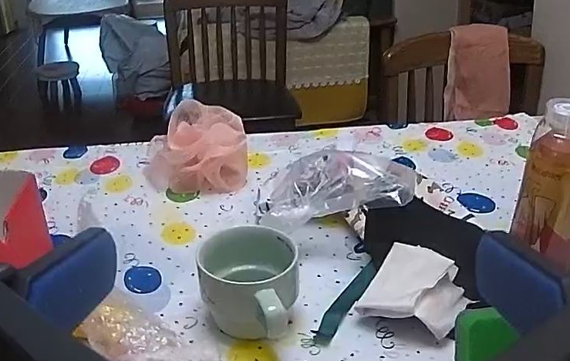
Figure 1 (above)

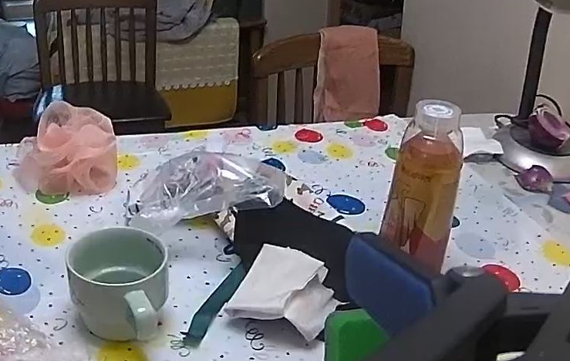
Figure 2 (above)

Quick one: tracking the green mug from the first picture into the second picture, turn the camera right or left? left
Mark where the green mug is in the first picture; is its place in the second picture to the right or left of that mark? left
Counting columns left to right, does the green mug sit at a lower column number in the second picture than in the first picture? yes
